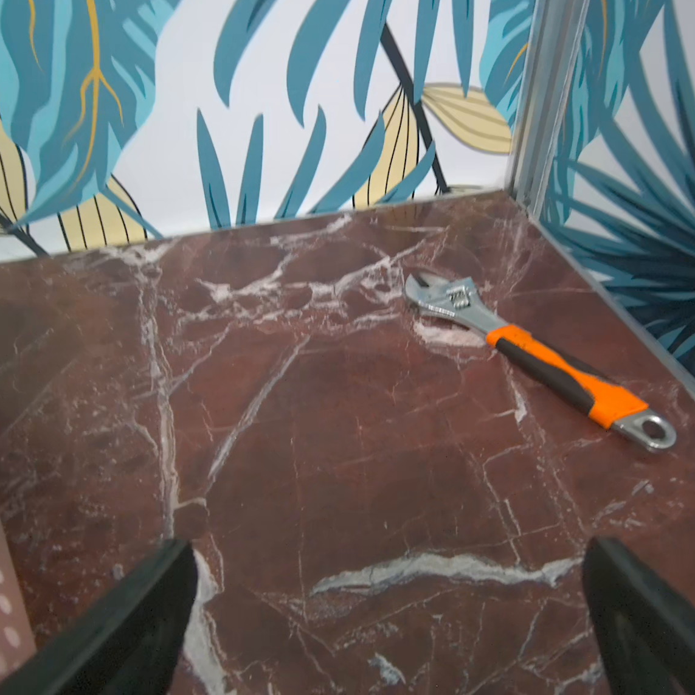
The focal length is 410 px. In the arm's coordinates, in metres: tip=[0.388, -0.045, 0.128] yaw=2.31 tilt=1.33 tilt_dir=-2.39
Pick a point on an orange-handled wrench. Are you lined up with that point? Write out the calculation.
Orange-handled wrench: at (532, 354)
Spot straight below the gripper: (393, 682)
Gap right in the picture ≈ 0.094 m
Gap up in the picture ≈ 0.161 m
Picture right, in the arm's axes = (cos(yaw), sin(yaw)) = (cos(2.31), sin(2.31)) = (-0.674, 0.739)
Picture up, in the arm's axes = (-sin(yaw), cos(yaw)) = (-0.739, -0.674)
Move = gap right · picture right + gap up · picture up = 0.094 · (-0.674, 0.739) + 0.161 · (-0.739, -0.674) = (-0.182, -0.039) m
Target = tip + move = (0.388, -0.045) + (-0.182, -0.039) = (0.206, -0.084) m
Distance to move = √((-0.182)² + (-0.039)²) = 0.186 m
Lined up (within 0.02 m)? 0.186 ≥ 0.02, so no
